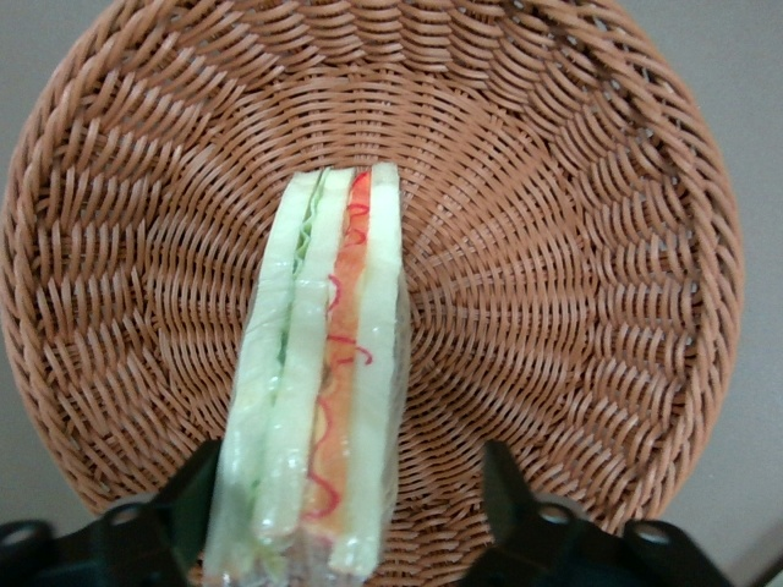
Give the distance from the end effector fingertips to the round brown basket near (575, 257). Answer in metres.
Looks like 0.132 m.
